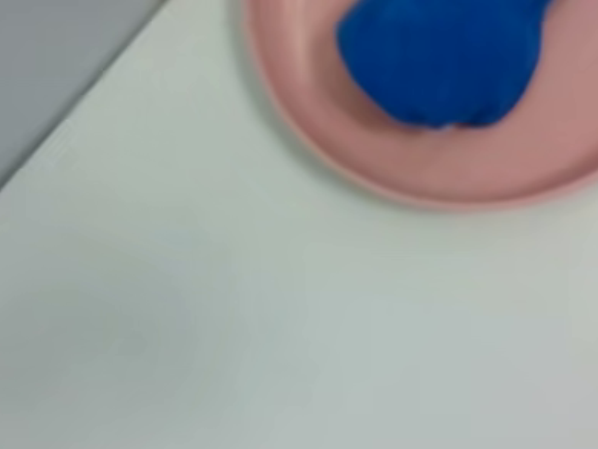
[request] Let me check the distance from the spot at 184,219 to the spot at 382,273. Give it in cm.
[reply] 9.5 cm
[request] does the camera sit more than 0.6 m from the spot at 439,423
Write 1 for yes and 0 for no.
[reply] 0
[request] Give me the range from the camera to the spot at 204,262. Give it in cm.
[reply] 41.8 cm
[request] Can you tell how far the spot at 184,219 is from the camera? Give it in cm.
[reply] 42.1 cm
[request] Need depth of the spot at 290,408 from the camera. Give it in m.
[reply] 0.404 m
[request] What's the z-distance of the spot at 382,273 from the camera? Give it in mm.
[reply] 388 mm
